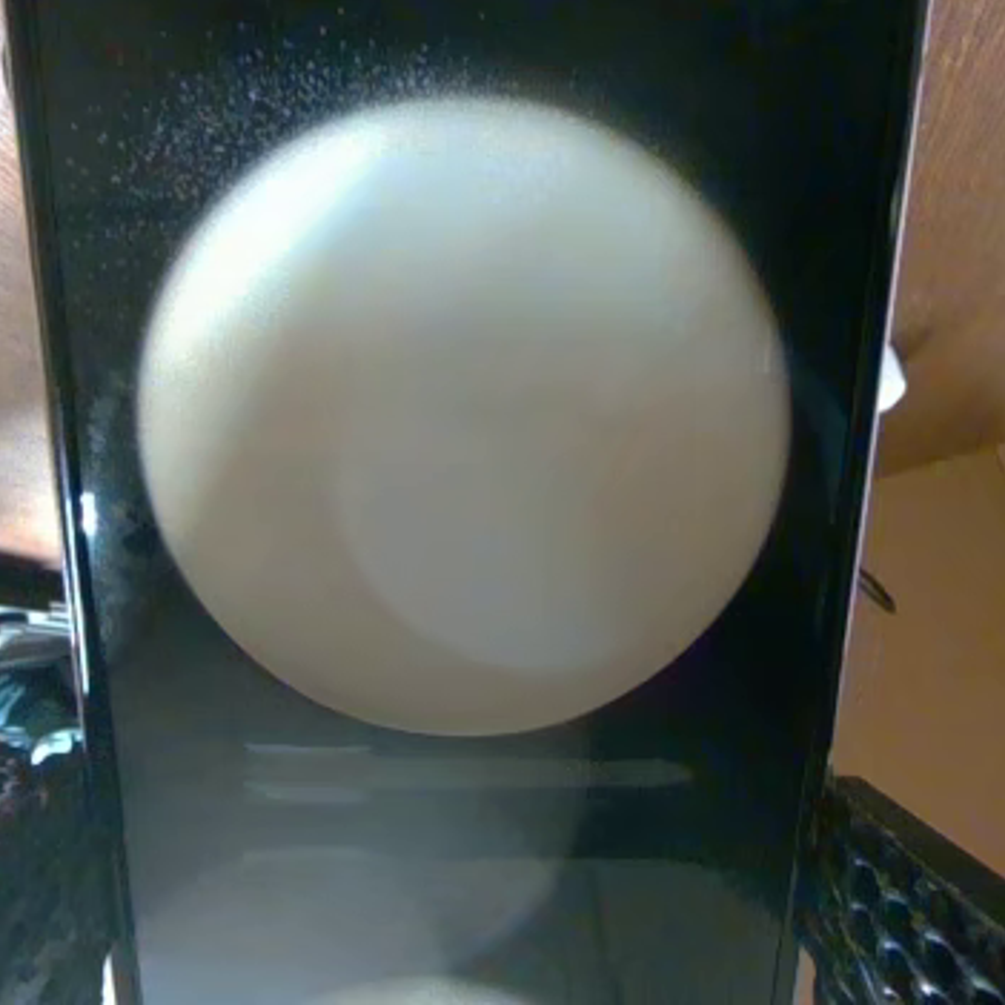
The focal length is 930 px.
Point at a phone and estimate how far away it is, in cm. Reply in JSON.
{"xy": [362, 860], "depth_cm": 9.4}
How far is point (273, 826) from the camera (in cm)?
9.2
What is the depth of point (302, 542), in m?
0.08
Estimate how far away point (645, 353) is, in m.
0.08
